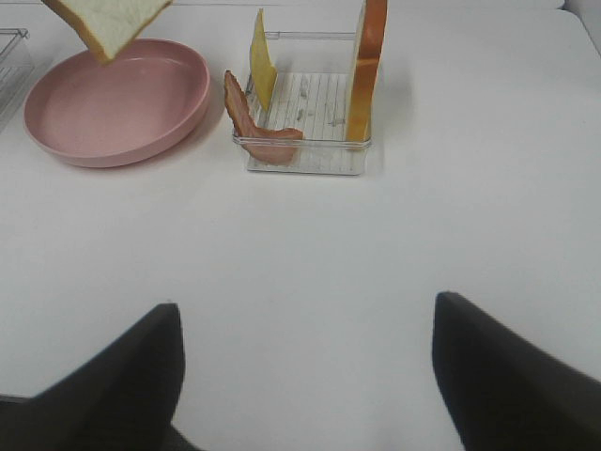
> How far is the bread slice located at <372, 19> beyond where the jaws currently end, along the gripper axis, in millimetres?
approximately 344 millimetres
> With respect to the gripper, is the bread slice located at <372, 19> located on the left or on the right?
right
